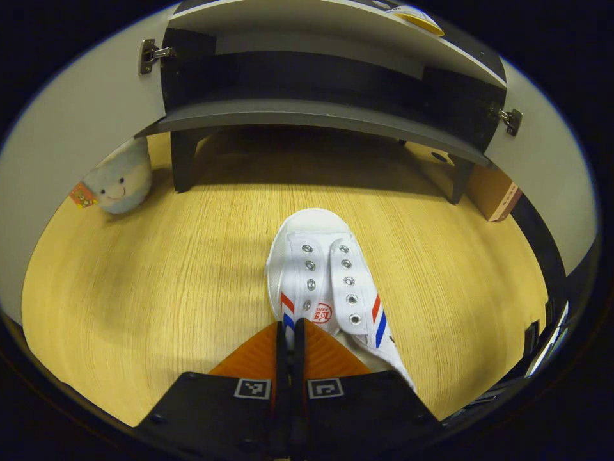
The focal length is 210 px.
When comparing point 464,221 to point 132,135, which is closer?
point 132,135

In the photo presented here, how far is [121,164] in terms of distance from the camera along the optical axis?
162 mm

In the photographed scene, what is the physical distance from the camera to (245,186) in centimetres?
29.2

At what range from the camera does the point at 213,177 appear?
298 millimetres

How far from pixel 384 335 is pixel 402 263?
0.13 meters

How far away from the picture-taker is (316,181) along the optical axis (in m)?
0.32

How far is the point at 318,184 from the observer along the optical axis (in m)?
0.31

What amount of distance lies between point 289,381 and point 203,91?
1.438 ft

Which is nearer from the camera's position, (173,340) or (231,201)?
(173,340)

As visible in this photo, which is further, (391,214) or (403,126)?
(391,214)

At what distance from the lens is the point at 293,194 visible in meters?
0.29

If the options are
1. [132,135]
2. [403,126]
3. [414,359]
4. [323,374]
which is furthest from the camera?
[403,126]

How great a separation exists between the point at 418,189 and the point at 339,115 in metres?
0.25

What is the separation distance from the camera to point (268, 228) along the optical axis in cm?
24.6

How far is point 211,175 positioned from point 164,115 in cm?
15.1

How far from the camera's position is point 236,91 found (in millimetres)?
246

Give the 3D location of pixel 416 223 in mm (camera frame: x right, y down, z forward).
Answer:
(172, -13, 288)

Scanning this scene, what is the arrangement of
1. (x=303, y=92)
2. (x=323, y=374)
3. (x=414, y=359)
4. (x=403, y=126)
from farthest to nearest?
(x=303, y=92), (x=403, y=126), (x=414, y=359), (x=323, y=374)

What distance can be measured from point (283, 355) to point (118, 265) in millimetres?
240

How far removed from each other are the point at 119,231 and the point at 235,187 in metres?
0.20

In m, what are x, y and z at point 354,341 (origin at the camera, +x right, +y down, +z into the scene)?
(0.039, 0.096, 0.133)

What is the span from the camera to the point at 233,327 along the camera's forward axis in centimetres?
16.3

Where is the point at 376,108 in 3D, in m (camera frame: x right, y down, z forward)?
(0.112, -0.212, 0.251)
